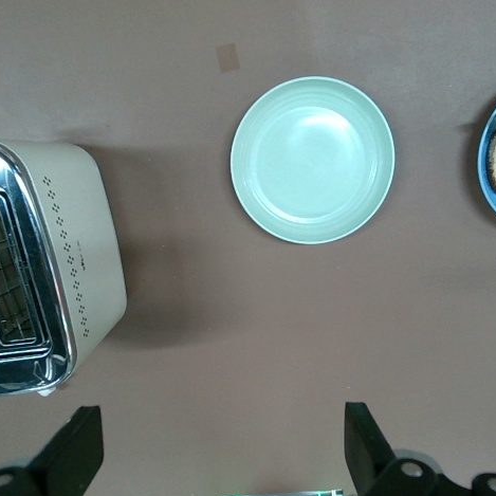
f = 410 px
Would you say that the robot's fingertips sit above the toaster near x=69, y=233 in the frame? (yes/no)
No.

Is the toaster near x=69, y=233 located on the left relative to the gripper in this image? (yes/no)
Yes.

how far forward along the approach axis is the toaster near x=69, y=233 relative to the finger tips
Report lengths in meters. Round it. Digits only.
0.25

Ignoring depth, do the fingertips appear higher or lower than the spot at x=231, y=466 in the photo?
Higher.

